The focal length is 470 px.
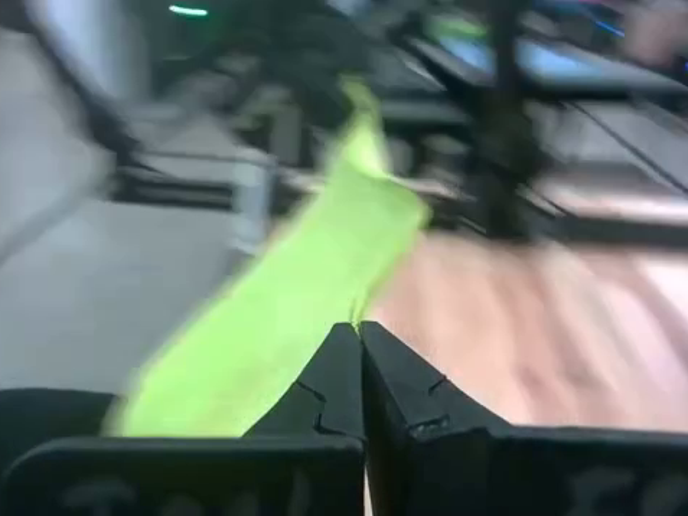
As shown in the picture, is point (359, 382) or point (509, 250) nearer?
point (359, 382)

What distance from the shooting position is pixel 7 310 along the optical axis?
4.169 ft

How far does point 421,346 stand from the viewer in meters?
0.51

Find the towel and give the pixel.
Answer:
(336, 310)

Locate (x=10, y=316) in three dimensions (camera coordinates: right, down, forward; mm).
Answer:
(-956, 167, 1252)

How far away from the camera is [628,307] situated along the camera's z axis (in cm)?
59.9

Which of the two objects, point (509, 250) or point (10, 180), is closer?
point (509, 250)

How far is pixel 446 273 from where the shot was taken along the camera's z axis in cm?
63.5

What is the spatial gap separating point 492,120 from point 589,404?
373 millimetres

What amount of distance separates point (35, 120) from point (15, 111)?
11.1 cm

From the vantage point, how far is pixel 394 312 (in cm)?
55.8

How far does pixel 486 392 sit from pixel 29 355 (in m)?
1.17

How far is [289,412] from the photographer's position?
64 mm

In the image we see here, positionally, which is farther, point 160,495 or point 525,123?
point 525,123

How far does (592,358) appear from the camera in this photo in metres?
0.52

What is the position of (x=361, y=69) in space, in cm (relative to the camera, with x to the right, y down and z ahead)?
(1.2, -14.0, 35.1)

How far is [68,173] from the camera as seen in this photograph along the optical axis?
211.2 cm

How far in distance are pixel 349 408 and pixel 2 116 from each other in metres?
3.29
